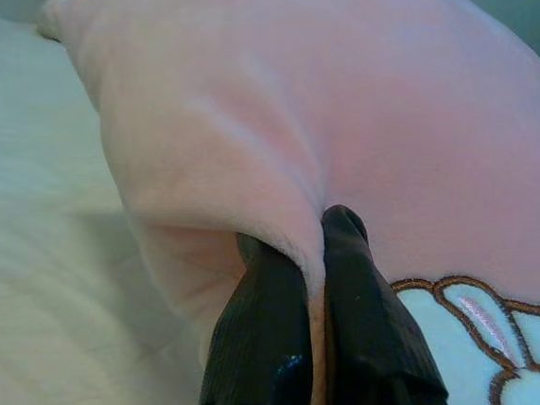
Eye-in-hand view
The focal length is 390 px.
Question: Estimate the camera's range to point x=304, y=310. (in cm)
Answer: Approx. 6.3 centimeters

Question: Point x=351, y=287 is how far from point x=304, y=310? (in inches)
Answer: Approx. 0.4 inches

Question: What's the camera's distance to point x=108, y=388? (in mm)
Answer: Approx. 255 millimeters

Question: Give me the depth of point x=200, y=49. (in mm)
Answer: Approx. 129 millimeters

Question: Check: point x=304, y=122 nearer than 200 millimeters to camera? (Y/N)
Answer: Y

